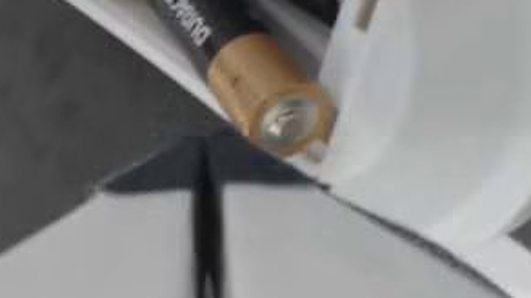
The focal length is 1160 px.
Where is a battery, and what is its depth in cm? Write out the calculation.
Pixel: (282, 109)
Opposite edges: (200, 73), (261, 22)
Apparent size = sqrt((261 - 200)**2 + (73 - 22)**2) = 80 px
Real size ~ 1.3 cm
Distance = focal length * real size / apparent size = 1160 * 1.3 / 80 = 18.9 cm
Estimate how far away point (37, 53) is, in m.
0.268
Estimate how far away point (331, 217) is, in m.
0.091
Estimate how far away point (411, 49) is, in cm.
16.1
